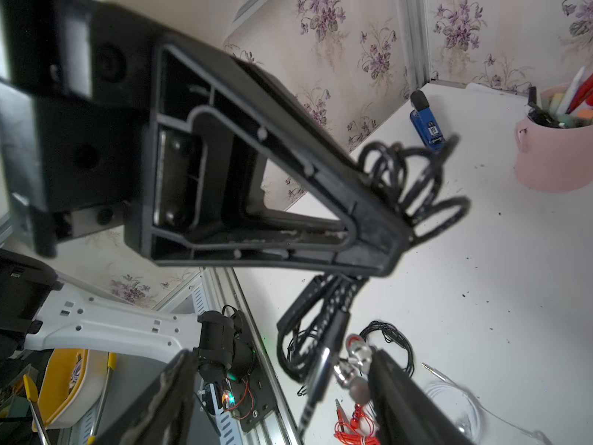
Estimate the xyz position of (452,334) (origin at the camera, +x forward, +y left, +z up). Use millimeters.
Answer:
(373, -219, -148)

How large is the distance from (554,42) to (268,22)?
0.52 metres

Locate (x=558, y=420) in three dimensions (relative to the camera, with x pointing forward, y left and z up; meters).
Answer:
(0.293, -0.280, -0.199)

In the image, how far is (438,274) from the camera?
16.70 inches

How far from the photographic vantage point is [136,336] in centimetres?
31.9

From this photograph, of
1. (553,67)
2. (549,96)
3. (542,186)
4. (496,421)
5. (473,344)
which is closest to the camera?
(496,421)

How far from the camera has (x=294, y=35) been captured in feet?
1.76

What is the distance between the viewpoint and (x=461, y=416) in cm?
32.4

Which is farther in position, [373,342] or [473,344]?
[373,342]

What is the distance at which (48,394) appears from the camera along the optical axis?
1.902 feet

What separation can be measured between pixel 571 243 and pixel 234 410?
0.56 metres

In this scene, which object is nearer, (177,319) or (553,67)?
(177,319)

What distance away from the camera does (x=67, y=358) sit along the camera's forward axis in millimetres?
650

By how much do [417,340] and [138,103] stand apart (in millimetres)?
434

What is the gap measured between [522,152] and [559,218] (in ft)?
0.34

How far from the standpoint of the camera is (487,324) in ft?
1.19

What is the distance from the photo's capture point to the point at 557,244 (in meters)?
0.38
